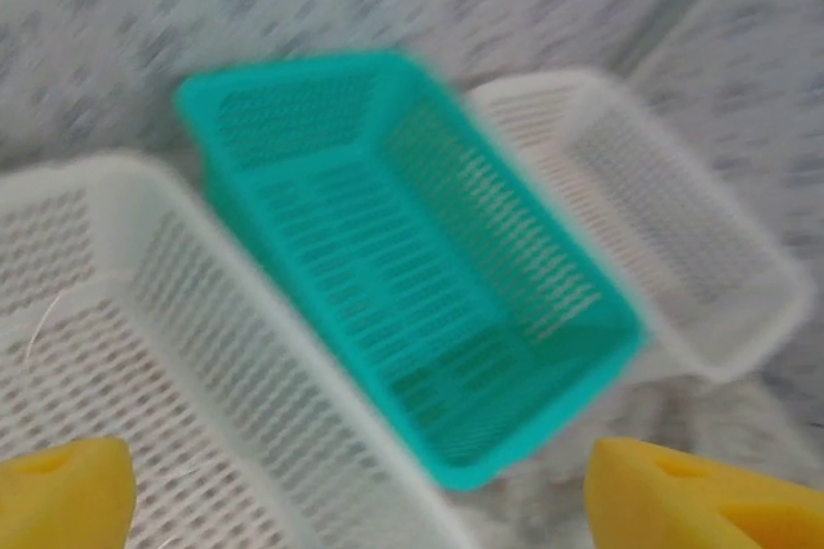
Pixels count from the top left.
### A hand reaching in from which edge of the photo is less likely to knock the white basket at <727, 297>, left or right?
Left

### For someone behind the camera facing the same way, is the white basket at <727, 297> on their right-hand side?
Yes

